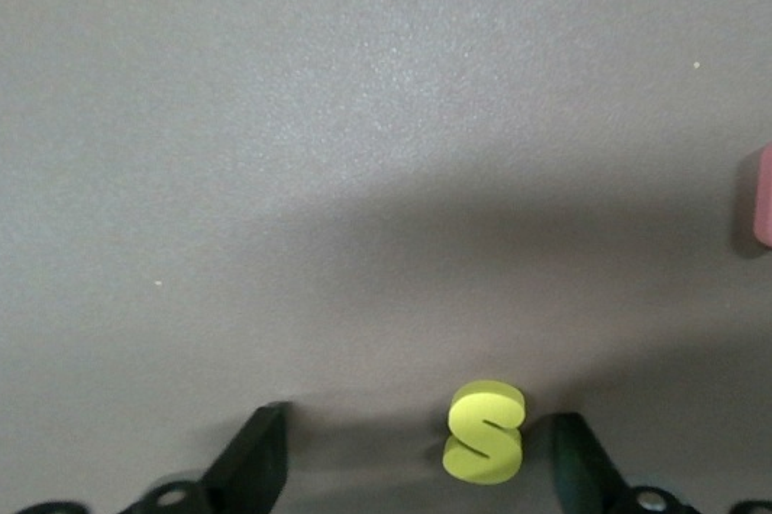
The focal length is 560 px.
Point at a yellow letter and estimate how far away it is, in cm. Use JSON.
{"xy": [487, 407], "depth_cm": 14.2}
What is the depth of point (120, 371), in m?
0.15
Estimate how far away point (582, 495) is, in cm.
11.9
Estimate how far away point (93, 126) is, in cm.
14.5
